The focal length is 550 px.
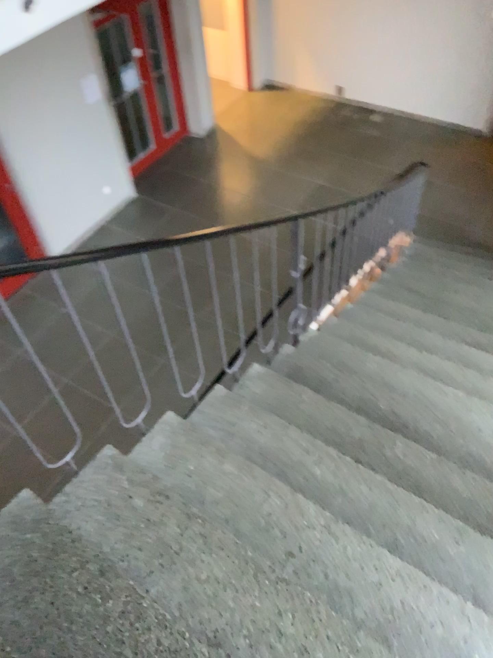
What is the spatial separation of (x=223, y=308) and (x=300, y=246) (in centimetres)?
69

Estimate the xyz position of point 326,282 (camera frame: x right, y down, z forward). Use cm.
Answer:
(48, -23, 324)

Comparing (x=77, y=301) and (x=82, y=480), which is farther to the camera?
(x=82, y=480)

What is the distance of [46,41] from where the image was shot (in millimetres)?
1901

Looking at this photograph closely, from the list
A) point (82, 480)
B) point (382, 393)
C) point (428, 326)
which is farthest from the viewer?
point (428, 326)

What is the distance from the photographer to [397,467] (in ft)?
7.66

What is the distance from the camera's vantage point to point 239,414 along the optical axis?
2.41m

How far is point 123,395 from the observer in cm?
192

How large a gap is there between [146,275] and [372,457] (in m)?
1.30

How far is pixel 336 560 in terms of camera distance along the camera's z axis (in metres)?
1.81

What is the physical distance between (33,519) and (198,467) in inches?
24.4

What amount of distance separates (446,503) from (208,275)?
1313mm

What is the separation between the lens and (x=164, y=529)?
1.74 m

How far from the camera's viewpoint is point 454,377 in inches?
126

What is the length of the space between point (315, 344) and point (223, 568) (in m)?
1.71

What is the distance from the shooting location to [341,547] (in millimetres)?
1830

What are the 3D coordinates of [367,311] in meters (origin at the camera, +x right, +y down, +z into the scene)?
(0.85, -0.08, 3.84)

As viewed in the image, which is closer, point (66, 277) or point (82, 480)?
point (66, 277)

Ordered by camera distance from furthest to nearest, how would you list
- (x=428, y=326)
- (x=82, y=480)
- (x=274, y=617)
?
(x=428, y=326), (x=82, y=480), (x=274, y=617)

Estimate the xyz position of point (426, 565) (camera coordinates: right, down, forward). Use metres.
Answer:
(0.63, 0.85, 1.93)

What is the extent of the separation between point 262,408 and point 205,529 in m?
0.82

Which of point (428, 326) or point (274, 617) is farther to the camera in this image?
point (428, 326)

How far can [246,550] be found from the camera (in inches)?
69.4
